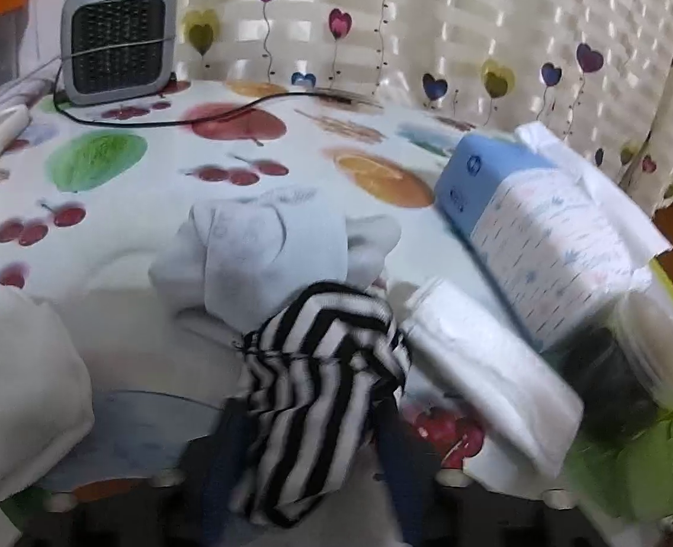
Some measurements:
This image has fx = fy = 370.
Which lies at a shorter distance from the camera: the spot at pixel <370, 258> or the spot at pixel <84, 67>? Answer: The spot at pixel <370, 258>
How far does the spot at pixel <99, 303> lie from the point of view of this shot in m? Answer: Around 0.138 m
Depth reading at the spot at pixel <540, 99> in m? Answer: Around 0.553 m
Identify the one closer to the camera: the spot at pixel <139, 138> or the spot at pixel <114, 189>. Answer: The spot at pixel <114, 189>
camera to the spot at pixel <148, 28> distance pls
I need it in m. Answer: Around 0.261 m
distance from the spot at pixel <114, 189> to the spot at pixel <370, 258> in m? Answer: Around 0.170 m
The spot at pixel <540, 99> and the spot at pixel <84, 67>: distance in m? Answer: Around 0.701 m
